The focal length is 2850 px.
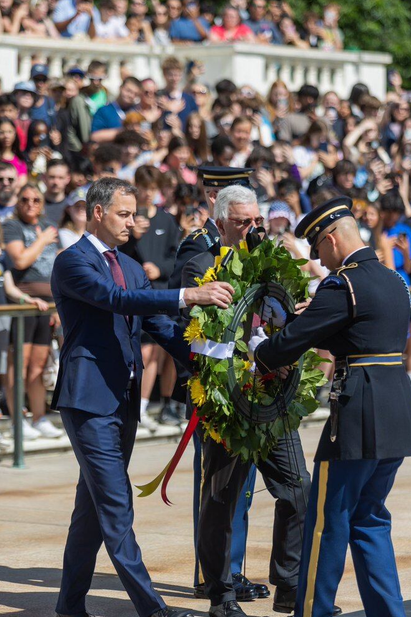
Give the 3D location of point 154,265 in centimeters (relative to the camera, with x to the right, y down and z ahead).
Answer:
(-44, -37, 2463)

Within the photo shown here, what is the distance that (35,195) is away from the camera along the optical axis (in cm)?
2359

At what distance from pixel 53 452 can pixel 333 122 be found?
17.2 metres

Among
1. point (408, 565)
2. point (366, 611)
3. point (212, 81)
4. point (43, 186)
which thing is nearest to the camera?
point (366, 611)

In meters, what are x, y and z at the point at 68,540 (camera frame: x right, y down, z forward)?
(-0.65, 1.10, 13.55)

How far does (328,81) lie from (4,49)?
12239mm

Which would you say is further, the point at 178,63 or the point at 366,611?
the point at 178,63

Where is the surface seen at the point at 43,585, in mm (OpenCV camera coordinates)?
(-889, 1516, 15611)

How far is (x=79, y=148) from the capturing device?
3254 cm

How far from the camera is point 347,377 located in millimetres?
12716

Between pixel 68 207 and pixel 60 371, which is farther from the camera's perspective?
pixel 68 207

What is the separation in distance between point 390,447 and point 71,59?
30533 mm

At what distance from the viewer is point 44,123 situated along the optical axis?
3048 centimetres

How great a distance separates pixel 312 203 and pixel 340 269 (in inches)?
661

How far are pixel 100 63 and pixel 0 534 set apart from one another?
688 inches

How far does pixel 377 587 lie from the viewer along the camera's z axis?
41.0 ft

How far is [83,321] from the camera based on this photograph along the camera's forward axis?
13.4 metres

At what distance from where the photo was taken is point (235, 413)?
1337 centimetres

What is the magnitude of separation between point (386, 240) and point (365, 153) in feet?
29.7

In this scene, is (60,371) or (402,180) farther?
(402,180)

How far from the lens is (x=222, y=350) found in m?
13.2

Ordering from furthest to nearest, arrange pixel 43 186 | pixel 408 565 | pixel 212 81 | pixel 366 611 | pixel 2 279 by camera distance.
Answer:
pixel 212 81 > pixel 43 186 > pixel 2 279 > pixel 408 565 > pixel 366 611

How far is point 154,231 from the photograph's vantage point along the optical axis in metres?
24.9
